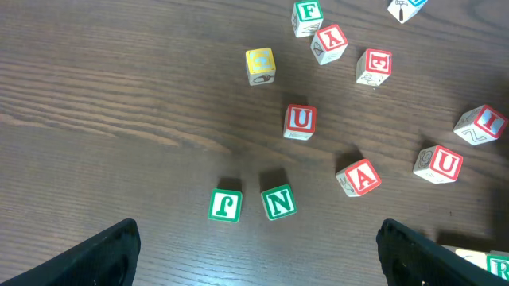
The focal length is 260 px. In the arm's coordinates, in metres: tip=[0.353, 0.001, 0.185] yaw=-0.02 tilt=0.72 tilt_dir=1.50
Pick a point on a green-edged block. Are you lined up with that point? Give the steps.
Green-edged block: pixel (278, 199)
Where the gripper would land if lowered vertically: (247, 220)
Gap right in the picture: about 0.031 m
Gap up in the picture: about 0.022 m
Picture right, in the arm's axes = (cos(yaw), sin(yaw)) = (cos(-0.02), sin(-0.02)) = (1.000, -0.020)
Picture up, in the arm's axes = (-sin(yaw), cos(yaw)) = (0.020, 1.000)
Move = gap right * picture right + gap up * picture up = 0.031 * (1.000, -0.020) + 0.022 * (0.020, 1.000) = (0.031, 0.021) m
Target = tip + move = (0.353, 0.001) + (0.031, 0.021) = (0.384, 0.022) m
Distance to move = sqrt(0.031^2 + 0.021^2) = 0.037 m
Lined up (within 0.02 m)? 0.037 >= 0.02, so no
